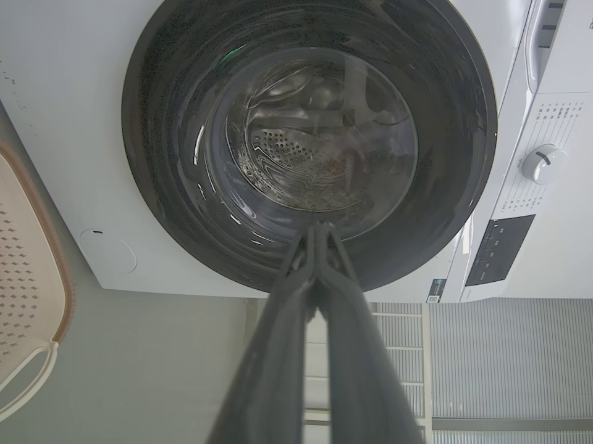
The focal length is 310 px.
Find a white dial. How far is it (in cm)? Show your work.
Position in the image: (547, 159)
Opposite edges: (534, 181), (555, 146)
Apparent size = sqrt((555 - 534)^2 + (181 - 146)^2) = 41 px
Real size ≈ 5.4 cm
Distance from the camera = focal length * real size / apparent size = 310 * 5.4 / 41 = 40.8 cm
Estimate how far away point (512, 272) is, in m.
0.584
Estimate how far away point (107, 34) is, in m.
0.367
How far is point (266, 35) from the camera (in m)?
0.352
